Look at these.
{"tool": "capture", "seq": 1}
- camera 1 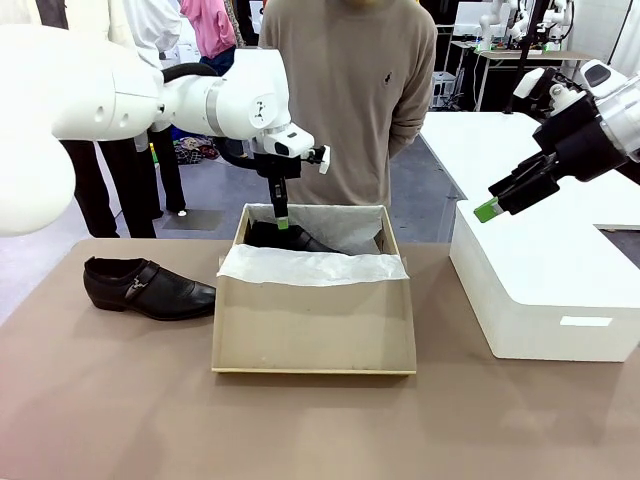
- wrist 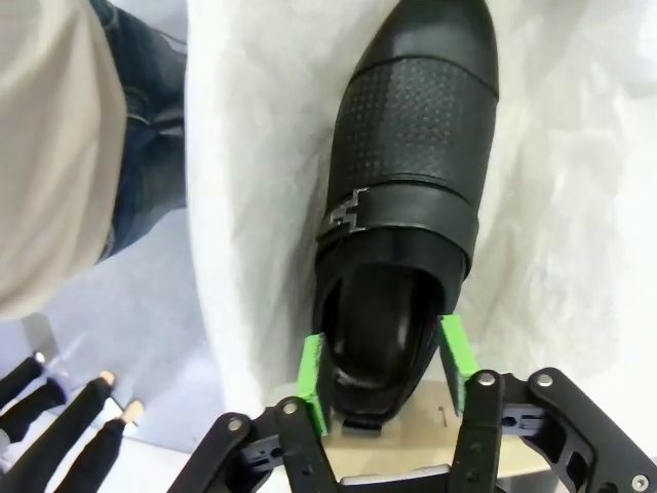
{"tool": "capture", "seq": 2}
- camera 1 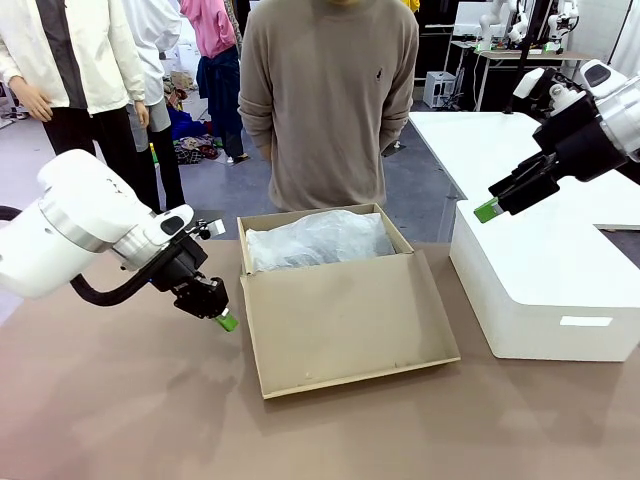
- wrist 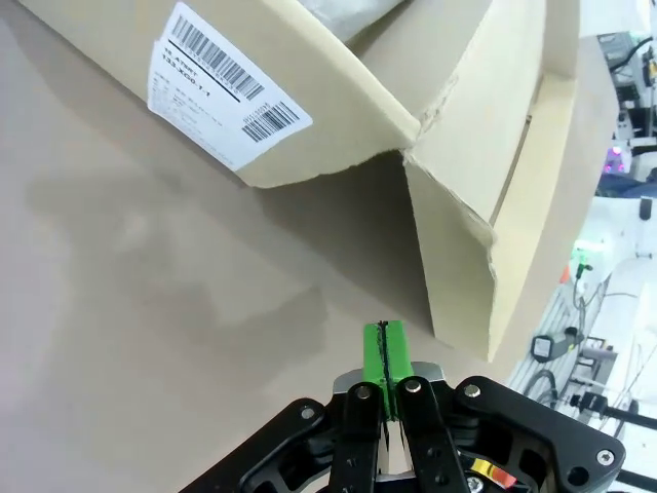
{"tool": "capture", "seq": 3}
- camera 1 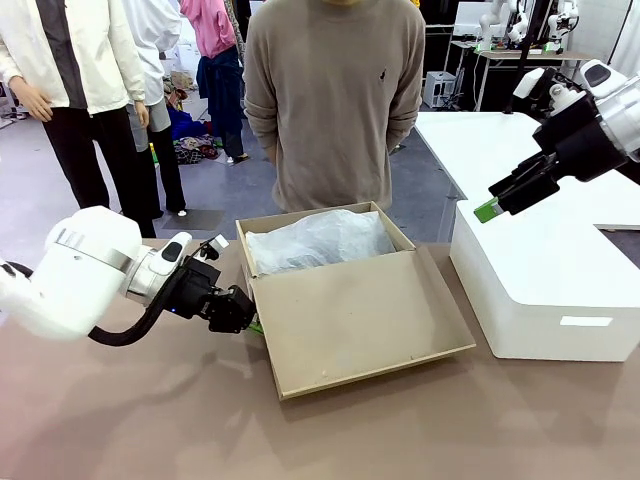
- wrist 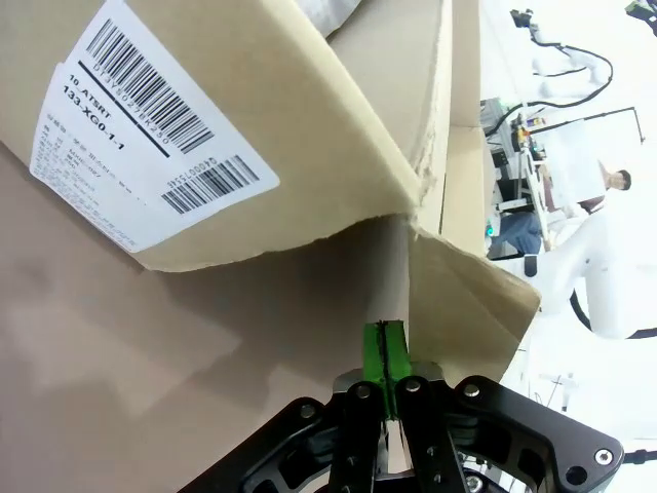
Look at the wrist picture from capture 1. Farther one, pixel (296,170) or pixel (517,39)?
Pixel (517,39)
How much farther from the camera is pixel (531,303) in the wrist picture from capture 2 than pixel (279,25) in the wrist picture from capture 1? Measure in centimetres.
21.2 cm
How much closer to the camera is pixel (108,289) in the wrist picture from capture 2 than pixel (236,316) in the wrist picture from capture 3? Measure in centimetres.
2.6 cm
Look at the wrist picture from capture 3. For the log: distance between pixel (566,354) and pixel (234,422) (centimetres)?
116.3 cm
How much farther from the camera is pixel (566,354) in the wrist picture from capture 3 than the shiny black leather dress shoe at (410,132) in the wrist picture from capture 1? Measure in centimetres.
82.3 cm
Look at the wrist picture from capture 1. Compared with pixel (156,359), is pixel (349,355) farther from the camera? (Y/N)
N
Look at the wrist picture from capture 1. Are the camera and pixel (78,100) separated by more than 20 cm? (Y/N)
Y
